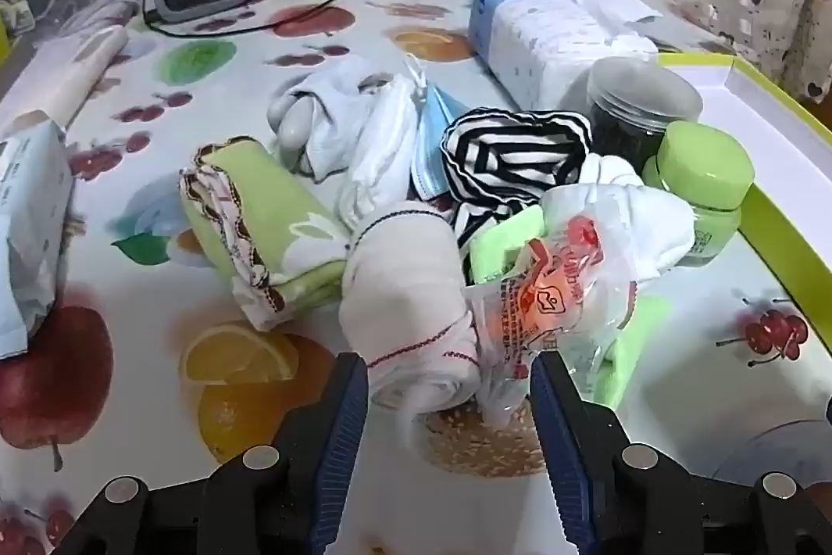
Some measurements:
**Hey, how wide's the white rolled cloth at column 409, row 312? Give it in centimetres.**
around 4.6 cm

**Determine whether the white rolled cloth at column 409, row 312 or the green towel roll at column 269, row 218 is closer to the camera.**
the white rolled cloth

**Which is closer to where the photo was taken from, the tissue pack at column 550, row 38 or the red-printed plastic bag at column 550, row 288?**
the red-printed plastic bag

**what is distance between the striped cloth at column 511, row 163 and the dark jar at column 644, row 101
Give it in centimetres.**
around 8.6 cm

**What's the camera depth reading for the dark jar at column 644, row 101? Give it in centimetres.**
around 23.5 cm

**What is the Euclidean distance between the white rolled cloth at column 409, row 312 and the tissue pack at column 550, row 38? Give it in centimetres.**
around 19.9 cm

**The white rolled cloth at column 409, row 312 — real length? Give it in centimetres.**
around 7.8 cm

